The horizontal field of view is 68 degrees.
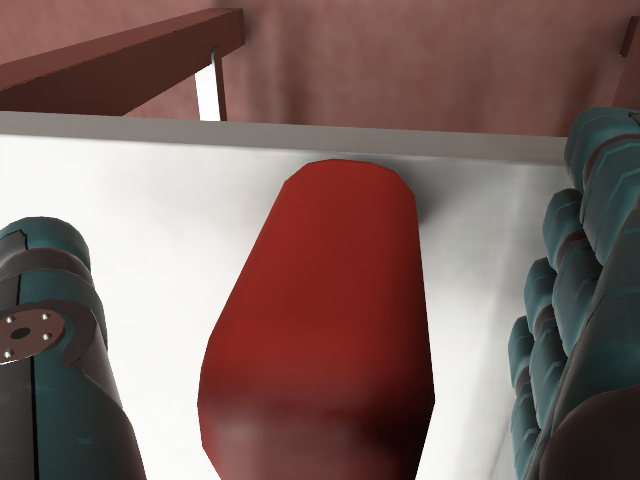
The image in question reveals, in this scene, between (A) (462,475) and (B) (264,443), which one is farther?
(A) (462,475)

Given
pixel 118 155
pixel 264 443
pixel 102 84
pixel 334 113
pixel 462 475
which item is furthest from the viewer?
pixel 334 113

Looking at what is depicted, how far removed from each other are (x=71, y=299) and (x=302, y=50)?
96.8 cm

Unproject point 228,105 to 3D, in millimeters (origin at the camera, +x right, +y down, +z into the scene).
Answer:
(-209, -307, 1083)

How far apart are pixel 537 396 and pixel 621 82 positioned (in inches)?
4.78

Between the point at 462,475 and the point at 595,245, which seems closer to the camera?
the point at 595,245

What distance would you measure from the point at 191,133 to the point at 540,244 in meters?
0.176

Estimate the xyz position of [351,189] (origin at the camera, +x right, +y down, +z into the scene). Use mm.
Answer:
(11, -18, 169)

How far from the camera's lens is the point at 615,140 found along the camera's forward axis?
0.414 feet

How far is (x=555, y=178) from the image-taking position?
20.5 cm

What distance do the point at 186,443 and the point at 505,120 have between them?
93.4 cm

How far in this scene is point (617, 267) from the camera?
7.0cm

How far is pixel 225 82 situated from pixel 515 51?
2.009ft

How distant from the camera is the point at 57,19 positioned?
3.396 ft

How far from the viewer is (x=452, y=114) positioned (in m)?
1.028

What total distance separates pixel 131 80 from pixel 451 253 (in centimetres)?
48.2

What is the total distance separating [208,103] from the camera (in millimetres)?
859

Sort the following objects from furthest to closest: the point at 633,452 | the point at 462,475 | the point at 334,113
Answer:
the point at 334,113 > the point at 462,475 > the point at 633,452

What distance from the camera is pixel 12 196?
0.812 feet

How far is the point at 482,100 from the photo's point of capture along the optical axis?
1.005 meters

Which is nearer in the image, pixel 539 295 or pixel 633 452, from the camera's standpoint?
pixel 633 452

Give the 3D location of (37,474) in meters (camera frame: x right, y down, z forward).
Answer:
(-0.047, 0.039, 0.080)

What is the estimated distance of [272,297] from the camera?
0.380 feet
